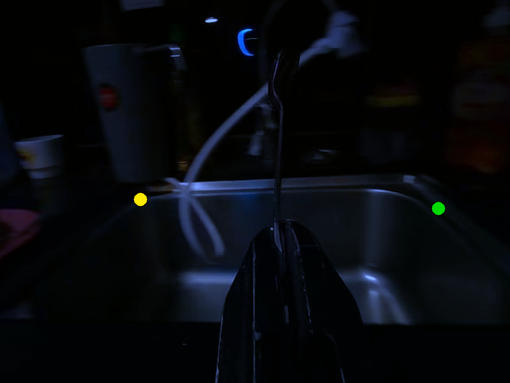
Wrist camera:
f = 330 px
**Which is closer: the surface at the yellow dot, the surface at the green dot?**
the surface at the green dot

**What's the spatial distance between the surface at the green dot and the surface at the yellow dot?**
49.3 centimetres

